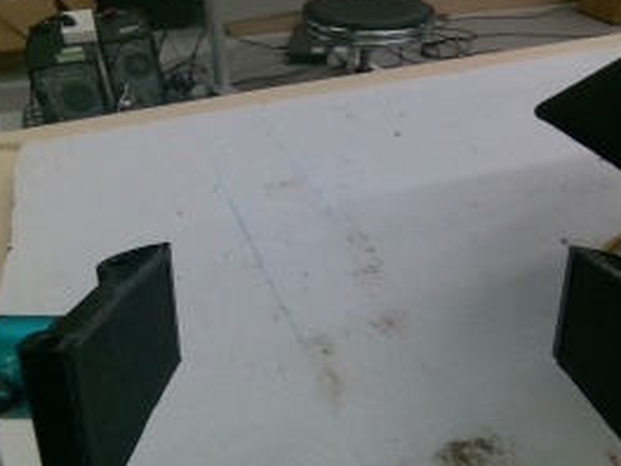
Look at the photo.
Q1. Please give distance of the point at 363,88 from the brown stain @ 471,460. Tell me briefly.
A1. Close to 35.5 cm.

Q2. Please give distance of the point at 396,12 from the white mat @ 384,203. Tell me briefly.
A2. Close to 99.3 cm.

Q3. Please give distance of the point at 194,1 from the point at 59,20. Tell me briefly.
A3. Close to 119.9 cm.

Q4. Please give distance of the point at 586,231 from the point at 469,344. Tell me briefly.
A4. Close to 12.5 cm.

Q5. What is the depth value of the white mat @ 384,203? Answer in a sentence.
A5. It's about 33.2 cm away.

